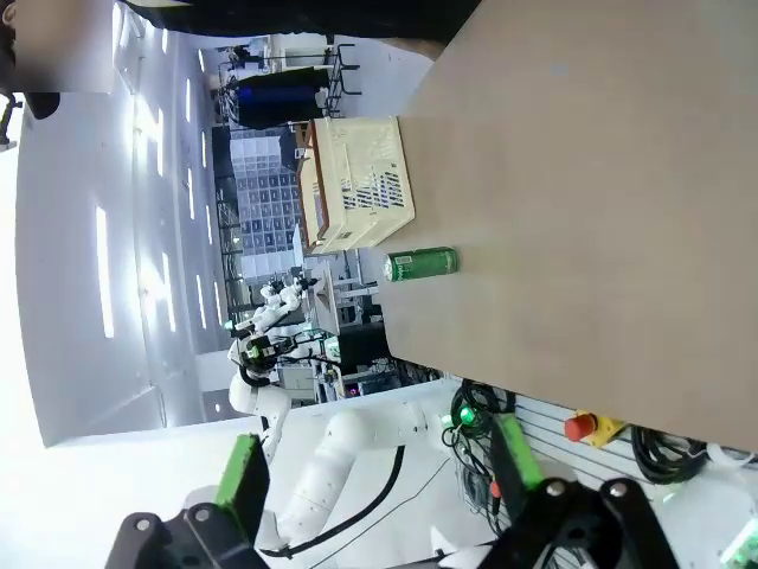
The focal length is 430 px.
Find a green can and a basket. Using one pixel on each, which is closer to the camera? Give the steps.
Green can: pixel (419, 263), depth ≈ 77.4 cm
Basket: pixel (357, 198), depth ≈ 93.5 cm
Compare the depths: 77.4 < 93.5
Answer: green can
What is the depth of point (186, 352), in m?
4.723
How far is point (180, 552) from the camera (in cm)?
9.7
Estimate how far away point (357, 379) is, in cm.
387.0
